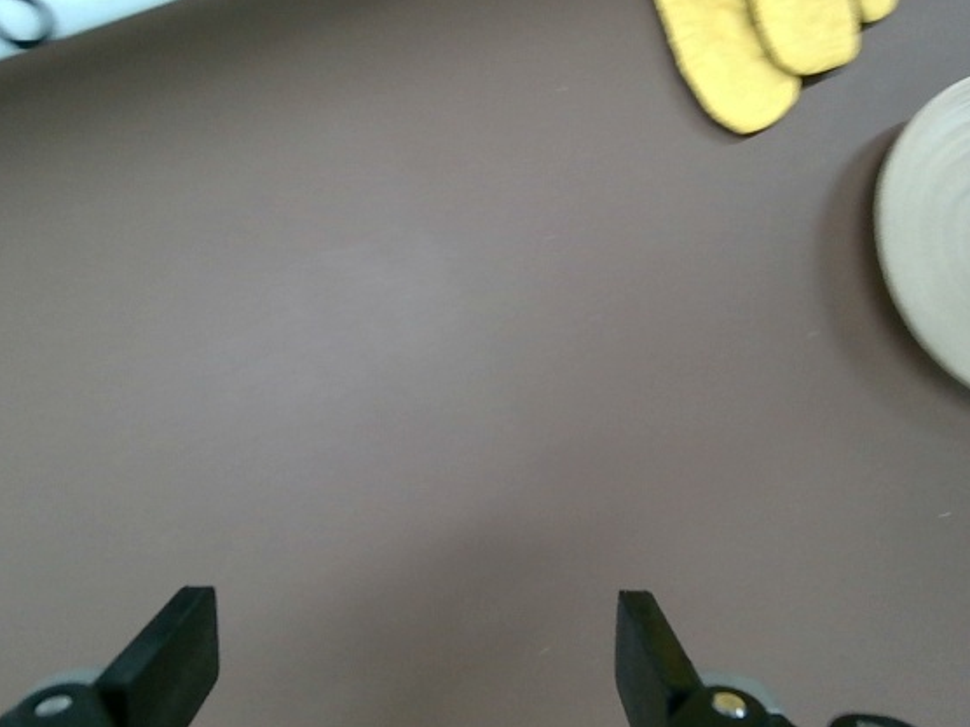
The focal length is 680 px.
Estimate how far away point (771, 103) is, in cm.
57.8
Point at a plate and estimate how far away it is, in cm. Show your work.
Location: (948, 176)
Opposite edges: (945, 89), (945, 368)
Size in pixels = 368 − 89 = 279 px
Real size ≈ 23.6 cm
Depth = focal length × real size ÷ size in pixels = 680 × 23.6 ÷ 279 = 57.5 cm
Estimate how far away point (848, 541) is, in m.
0.560
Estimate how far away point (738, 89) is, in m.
0.576
